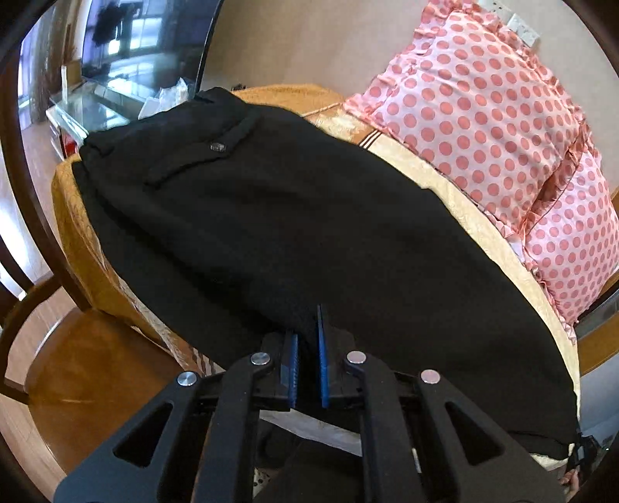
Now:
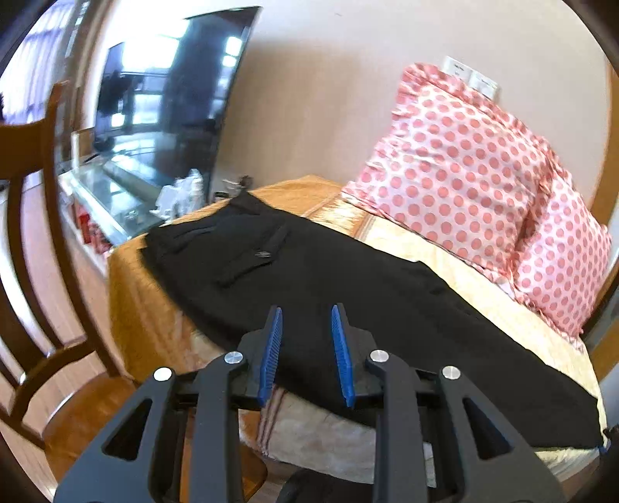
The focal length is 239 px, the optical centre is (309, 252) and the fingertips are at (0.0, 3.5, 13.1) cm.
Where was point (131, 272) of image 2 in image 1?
[65, 191]
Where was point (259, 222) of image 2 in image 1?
[222, 114]
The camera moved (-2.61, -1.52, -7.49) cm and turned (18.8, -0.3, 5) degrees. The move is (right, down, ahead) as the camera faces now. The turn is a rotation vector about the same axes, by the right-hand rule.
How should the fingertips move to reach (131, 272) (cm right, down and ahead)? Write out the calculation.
In image 1: (65, 191)
Lens distortion: too large to triangulate
Estimated depth ≈ 20.1 cm
Right of the camera ≈ -18.9 cm
Down from the camera ≈ 2.1 cm
From the fingertips = (right, down, depth) - fingertips = (-18.9, 2.1, 20.1) - (0.0, 3.5, 13.1) = (-18.9, -1.4, 7.0) cm
Would the fingertips close on that exact spot? no
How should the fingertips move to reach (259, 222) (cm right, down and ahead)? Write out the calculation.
In image 1: (222, 114)
Lens distortion: too large to triangulate
Estimated depth ≈ 29.8 cm
Right of the camera = (x - centre x) · depth / focal length = (259 - 309) · 29.8 / 239 = -6.2 cm
Down from the camera = (y - centre y) · depth / focal length = (222 - 252) · 29.8 / 239 = -3.7 cm
From the fingertips = (right, down, depth) - fingertips = (-6.2, -3.7, 29.8) - (0.0, 3.5, 13.1) = (-6.2, -7.2, 16.7) cm
Would the fingertips close on that exact spot? no
